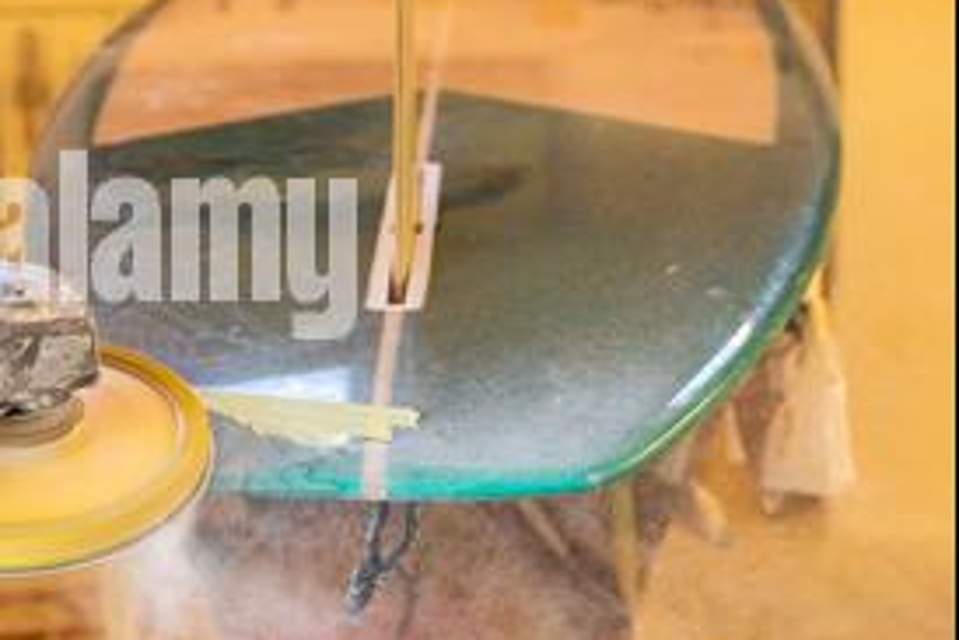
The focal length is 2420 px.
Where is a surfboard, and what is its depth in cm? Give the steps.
Location: (540, 218)
Endpoints: (36, 176), (834, 197)
Span in the image = √((834 − 36)² + (197 − 176)²) = 798 px
Real span ≈ 56.4 cm
Distance = focal length × real span / span in the image = 2420 × 56.4 / 798 = 171.0 cm
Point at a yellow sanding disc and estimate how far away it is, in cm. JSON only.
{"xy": [47, 480], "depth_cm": 113.4}
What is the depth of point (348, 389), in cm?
134.6
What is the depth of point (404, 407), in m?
1.332
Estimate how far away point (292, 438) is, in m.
1.297
